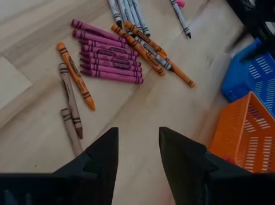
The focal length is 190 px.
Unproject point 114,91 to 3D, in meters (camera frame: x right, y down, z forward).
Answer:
(-0.032, -0.014, 0.250)

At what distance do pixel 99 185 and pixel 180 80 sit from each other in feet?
0.969

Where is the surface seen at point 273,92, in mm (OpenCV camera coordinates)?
(294, -22, 423)

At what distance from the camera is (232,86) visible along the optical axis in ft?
1.214

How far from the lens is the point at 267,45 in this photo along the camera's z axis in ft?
0.835

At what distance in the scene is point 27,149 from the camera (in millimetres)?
176

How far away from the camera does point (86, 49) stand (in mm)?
236

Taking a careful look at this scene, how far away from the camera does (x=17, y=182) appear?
0.107ft

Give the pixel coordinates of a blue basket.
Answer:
(254, 74)

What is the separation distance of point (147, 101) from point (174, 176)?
7.72 inches

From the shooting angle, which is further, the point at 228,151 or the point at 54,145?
the point at 228,151

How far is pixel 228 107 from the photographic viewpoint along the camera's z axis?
362 millimetres

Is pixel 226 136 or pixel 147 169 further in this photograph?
pixel 226 136

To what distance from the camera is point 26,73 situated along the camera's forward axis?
19.3cm

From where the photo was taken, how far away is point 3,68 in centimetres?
18.2

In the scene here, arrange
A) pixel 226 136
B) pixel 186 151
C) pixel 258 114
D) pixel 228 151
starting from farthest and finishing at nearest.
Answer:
pixel 258 114
pixel 226 136
pixel 228 151
pixel 186 151

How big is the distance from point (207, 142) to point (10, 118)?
295 mm

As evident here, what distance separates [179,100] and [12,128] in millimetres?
241
